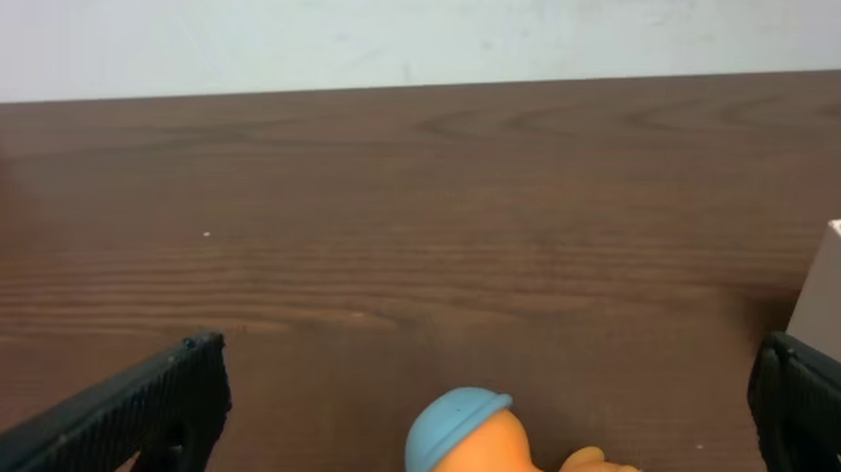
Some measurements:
[request] Along the direction of approach, how far does the blue cap at 467,405 lie ahead of the tips?
[A] 5.7 cm
[B] 8.2 cm
[reply] B
[request] Give the two-axis move, ignoring depth, that centers the gripper on the blue cap at 467,405.
[A] 0.5 cm left / 10.7 cm down
[B] 0.5 cm left / 10.7 cm up
[reply] A
